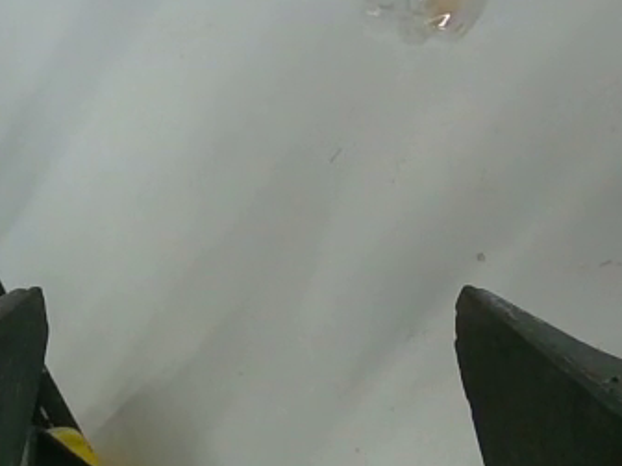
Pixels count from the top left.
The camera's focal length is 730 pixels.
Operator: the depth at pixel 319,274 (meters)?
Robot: around 0.406 m
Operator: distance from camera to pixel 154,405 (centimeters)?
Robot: around 43.4 cm
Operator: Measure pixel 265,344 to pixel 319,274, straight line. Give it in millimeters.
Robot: around 50 mm
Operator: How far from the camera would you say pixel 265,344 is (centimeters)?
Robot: around 40.9 cm
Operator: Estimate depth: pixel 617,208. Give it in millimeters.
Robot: around 344 mm
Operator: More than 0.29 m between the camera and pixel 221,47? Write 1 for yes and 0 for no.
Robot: 1
